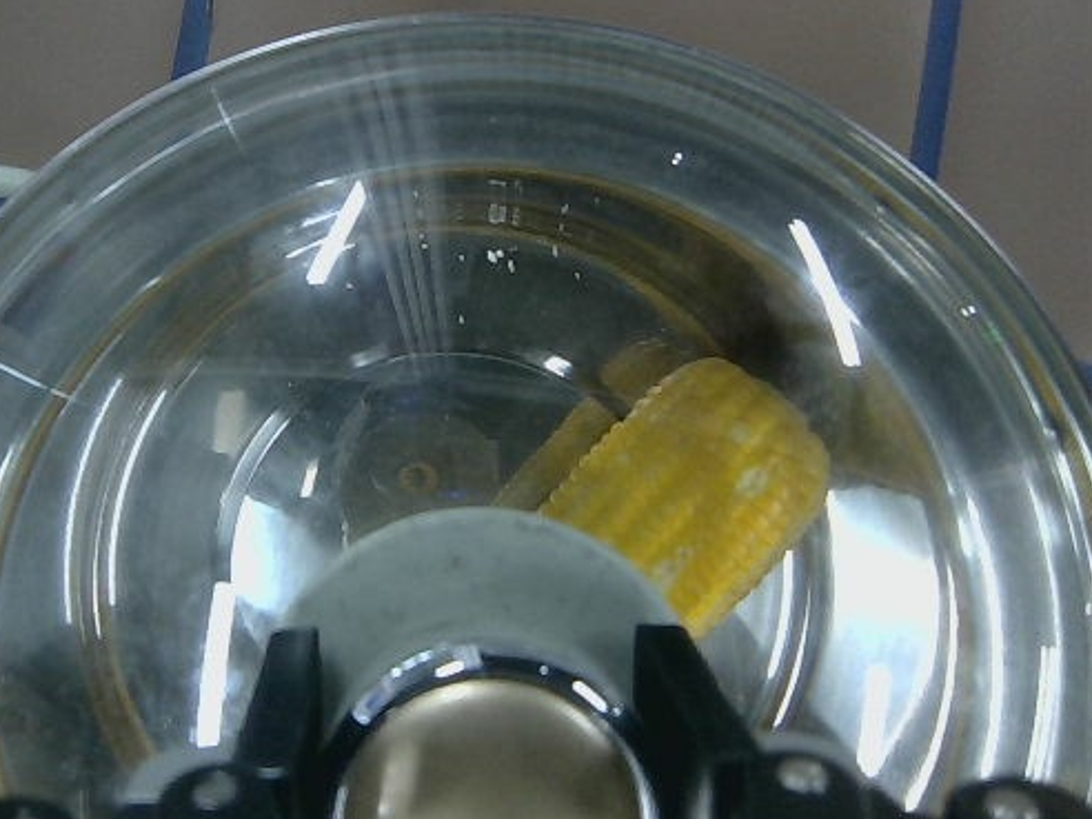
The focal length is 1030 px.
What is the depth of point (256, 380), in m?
0.248
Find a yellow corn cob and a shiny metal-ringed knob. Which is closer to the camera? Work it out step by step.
Yellow corn cob: at (698, 478), depth: about 24.0 cm
Shiny metal-ringed knob: at (484, 791), depth: about 13.0 cm
Compare the depths: 13.0 < 24.0
Answer: shiny metal-ringed knob
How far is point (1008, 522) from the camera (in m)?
0.206
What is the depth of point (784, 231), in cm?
20.8
